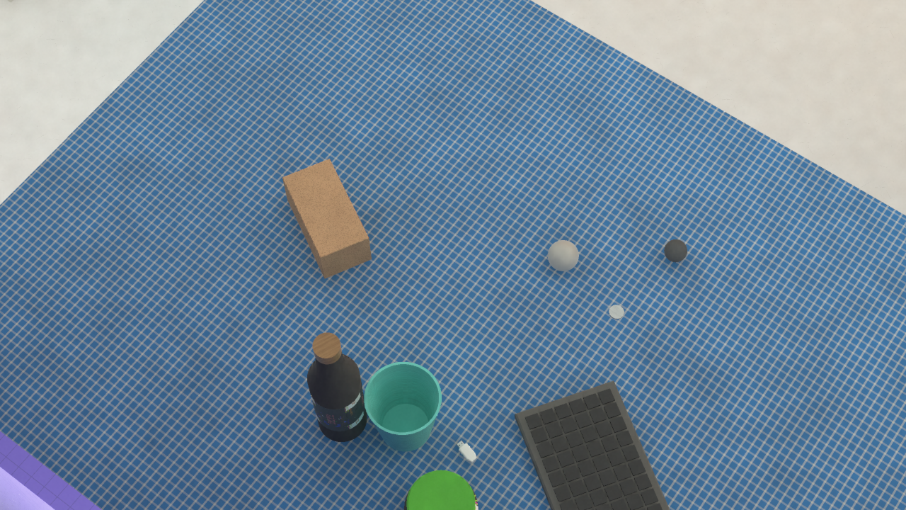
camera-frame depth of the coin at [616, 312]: 1.70 m
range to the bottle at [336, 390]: 1.49 m
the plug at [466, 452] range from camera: 1.61 m
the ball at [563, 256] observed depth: 1.69 m
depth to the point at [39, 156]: 2.73 m
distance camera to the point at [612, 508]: 1.57 m
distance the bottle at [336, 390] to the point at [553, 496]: 0.30 m
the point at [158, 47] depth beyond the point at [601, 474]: 0.30 m
